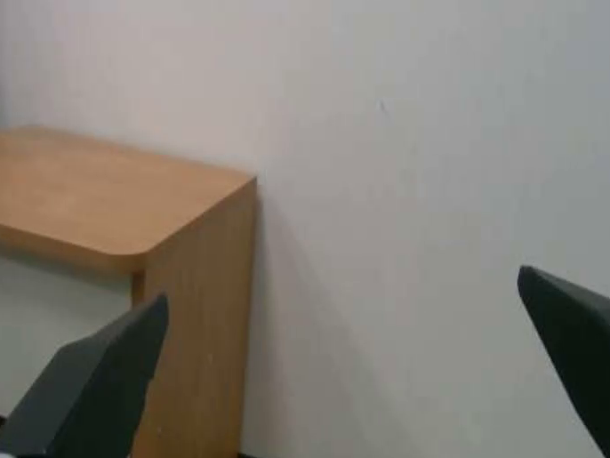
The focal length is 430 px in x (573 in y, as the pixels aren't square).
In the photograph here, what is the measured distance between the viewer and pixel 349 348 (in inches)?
28.15

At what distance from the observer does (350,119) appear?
2.121ft

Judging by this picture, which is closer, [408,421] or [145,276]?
[145,276]

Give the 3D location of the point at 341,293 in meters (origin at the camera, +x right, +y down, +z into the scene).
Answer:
(0.060, 0.078, 0.700)

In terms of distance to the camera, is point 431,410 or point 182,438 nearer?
point 182,438

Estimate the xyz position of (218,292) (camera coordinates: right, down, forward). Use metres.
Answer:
(-0.114, 0.063, 0.571)

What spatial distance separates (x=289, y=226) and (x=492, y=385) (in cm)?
37.5

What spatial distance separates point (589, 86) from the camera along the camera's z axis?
57.5 cm

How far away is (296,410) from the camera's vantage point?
29.93 inches

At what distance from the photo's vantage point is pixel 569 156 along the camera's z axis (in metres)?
0.595

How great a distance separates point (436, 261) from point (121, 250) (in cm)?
46.2

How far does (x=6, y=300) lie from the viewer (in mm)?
406

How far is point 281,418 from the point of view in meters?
0.770

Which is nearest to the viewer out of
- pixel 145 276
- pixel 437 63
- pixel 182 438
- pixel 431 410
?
pixel 145 276

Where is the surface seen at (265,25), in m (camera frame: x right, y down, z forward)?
(-0.058, -0.224, 0.646)

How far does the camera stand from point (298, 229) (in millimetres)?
694

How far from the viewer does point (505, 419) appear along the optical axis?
684 millimetres

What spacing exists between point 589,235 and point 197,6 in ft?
2.045

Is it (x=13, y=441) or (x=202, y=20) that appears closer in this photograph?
(x=13, y=441)

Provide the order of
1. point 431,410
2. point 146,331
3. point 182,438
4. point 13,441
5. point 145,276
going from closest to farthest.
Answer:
point 13,441 → point 146,331 → point 145,276 → point 182,438 → point 431,410

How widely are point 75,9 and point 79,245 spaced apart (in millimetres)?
469

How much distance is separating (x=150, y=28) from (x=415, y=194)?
17.65 inches

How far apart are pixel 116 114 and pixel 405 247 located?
0.493 m
